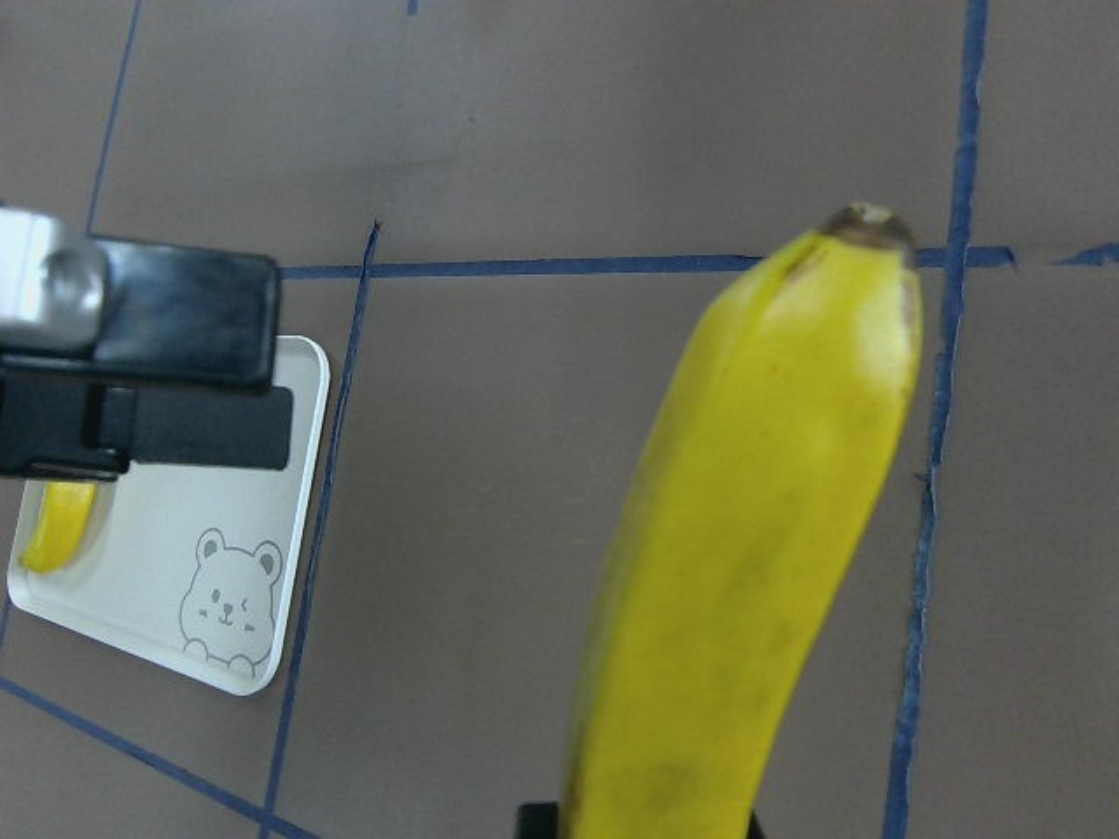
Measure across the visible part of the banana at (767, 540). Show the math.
Actual size ≈ 3.1 cm
Endpoints: (632, 488), (845, 571)
Apparent size = √((845 − 632)² + (571 − 488)²) = 229 px
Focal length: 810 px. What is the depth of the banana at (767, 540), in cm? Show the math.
Depth = focal length × actual size / apparent size = 810 × 3.1 / 229 = 11.0 cm
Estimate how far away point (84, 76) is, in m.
0.88
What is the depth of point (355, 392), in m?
0.59
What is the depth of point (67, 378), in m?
0.13
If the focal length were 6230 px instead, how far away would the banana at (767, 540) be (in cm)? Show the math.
Depth = focal length × actual size / apparent size = 6230 × 3.1 / 229 = 84.3 cm
